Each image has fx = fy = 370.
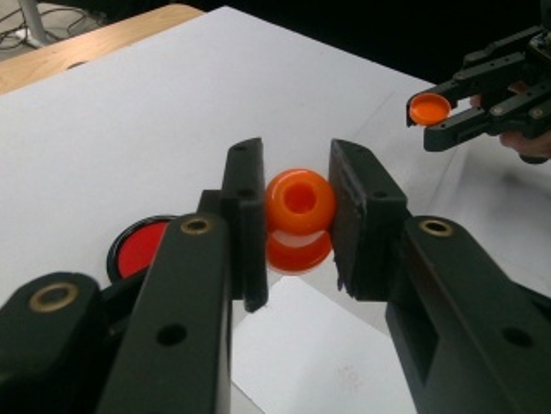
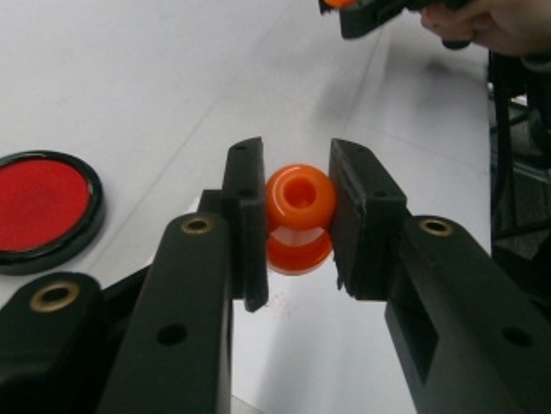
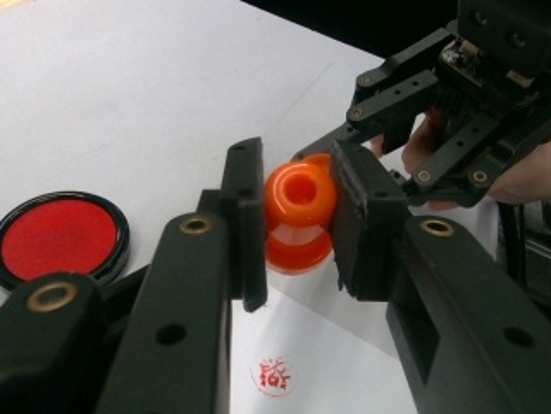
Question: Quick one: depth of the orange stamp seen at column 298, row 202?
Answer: Around 10.5 cm.

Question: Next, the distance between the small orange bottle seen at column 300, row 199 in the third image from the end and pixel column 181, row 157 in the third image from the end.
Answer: Around 23.9 cm.

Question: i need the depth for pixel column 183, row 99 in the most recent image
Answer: 32.2 cm from the camera.

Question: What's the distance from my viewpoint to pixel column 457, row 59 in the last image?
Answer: Estimated at 17.3 cm.

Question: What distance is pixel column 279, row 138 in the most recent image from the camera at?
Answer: The camera is 31.4 cm from pixel column 279, row 138 in the most recent image.

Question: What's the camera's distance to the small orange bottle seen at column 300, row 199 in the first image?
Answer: The small orange bottle seen at column 300, row 199 in the first image sits about 10.3 cm away.

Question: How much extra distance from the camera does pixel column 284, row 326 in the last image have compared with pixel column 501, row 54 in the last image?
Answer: The gap is 4.3 cm.

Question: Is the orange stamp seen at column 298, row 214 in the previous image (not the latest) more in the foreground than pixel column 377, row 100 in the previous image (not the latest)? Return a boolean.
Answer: True

